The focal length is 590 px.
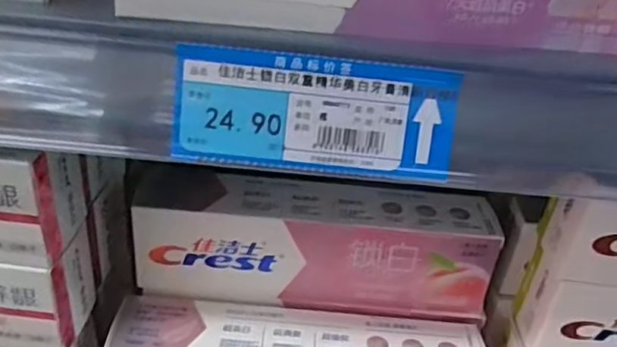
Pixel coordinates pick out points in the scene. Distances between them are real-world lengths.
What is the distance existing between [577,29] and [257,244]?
18.8cm

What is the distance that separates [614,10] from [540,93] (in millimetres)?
43

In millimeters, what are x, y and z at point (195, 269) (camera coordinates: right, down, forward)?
(-64, 54, 329)

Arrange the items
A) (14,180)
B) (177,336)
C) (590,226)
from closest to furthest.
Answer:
(14,180)
(590,226)
(177,336)

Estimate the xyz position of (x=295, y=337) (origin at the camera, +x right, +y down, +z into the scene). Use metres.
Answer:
(-0.007, 0.089, 0.316)

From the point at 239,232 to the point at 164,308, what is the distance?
61 mm

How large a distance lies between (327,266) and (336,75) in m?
0.150

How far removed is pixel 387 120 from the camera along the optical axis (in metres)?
0.210

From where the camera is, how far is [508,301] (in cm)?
35.6

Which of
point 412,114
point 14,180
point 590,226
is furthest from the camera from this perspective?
point 590,226

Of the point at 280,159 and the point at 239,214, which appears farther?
the point at 239,214

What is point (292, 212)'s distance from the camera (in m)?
0.319

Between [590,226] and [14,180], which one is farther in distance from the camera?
[590,226]

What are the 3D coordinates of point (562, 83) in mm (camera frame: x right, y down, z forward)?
(98, -35, 226)

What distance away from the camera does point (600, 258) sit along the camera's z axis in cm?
28.2

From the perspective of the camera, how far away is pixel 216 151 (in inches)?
8.34

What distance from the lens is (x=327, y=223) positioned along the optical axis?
0.318 meters

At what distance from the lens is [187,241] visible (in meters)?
0.321

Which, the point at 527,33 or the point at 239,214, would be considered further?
the point at 239,214

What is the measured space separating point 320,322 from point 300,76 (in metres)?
0.168

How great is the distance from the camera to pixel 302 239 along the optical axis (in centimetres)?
32.0

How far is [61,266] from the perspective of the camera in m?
0.272

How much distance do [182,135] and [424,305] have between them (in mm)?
199
